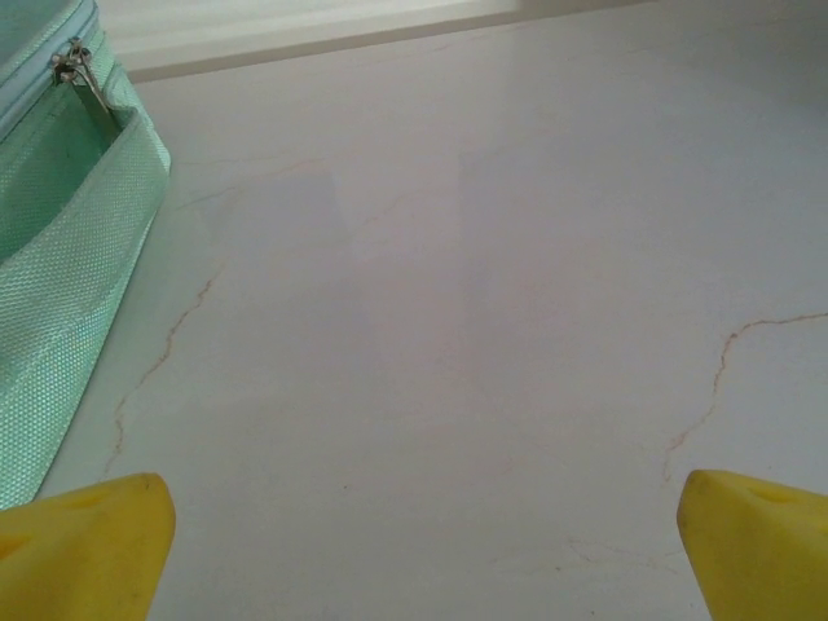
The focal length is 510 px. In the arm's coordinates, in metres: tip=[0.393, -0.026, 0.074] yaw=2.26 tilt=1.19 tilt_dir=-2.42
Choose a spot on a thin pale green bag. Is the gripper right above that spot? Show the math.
Thin pale green bag: pixel (84, 171)
Spot straight below the gripper: (440, 585)
Error right in the picture: about -0.130 m
Error up in the picture: about 0.133 m
Picture right, in the arm's axes = (cos(yaw), sin(yaw)) = (cos(2.26), sin(2.26)) = (-0.636, 0.772)
Picture up, in the arm's axes = (-sin(yaw), cos(yaw)) = (-0.772, -0.636)
Move = error right * picture right + error up * picture up = -0.130 * (-0.636, 0.772) + 0.133 * (-0.772, -0.636) = (-0.020, -0.185) m
Target = tip + move = (0.393, -0.026) + (-0.020, -0.185) = (0.373, -0.211) m
Length of the move = sqrt((-0.020)^2 + (-0.185)^2) = 0.186 m
Lined up (within 0.02 m)? 0.186 >= 0.02, so no
